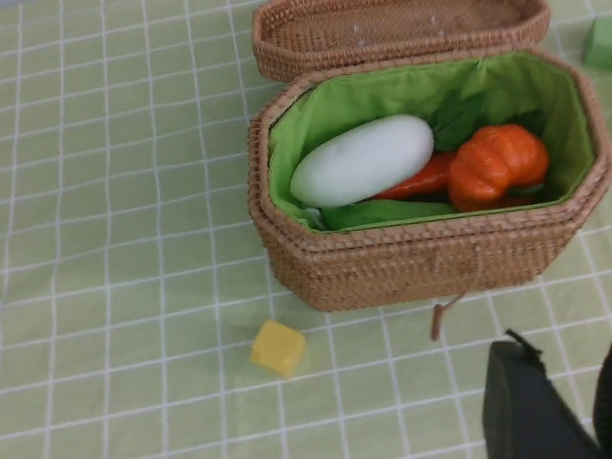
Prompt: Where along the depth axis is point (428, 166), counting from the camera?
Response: Around 49.6cm

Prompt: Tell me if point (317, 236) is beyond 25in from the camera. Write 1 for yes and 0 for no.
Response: 0

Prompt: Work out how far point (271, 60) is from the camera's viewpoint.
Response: Around 52.3cm

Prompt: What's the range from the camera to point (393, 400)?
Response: Around 47.5cm

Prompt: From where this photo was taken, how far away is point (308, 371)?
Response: Around 49.2cm

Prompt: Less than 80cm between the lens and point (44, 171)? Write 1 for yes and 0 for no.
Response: 1

